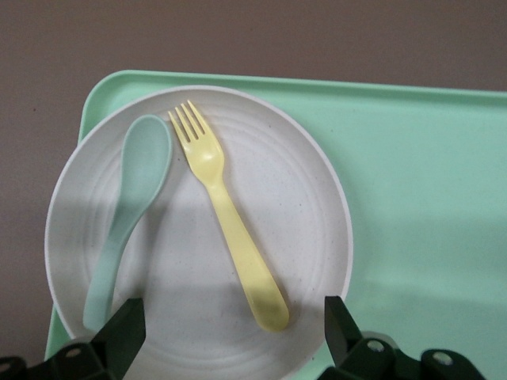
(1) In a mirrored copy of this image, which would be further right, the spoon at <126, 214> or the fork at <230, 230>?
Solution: The spoon.
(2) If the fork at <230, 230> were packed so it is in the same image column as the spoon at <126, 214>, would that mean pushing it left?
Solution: Yes.
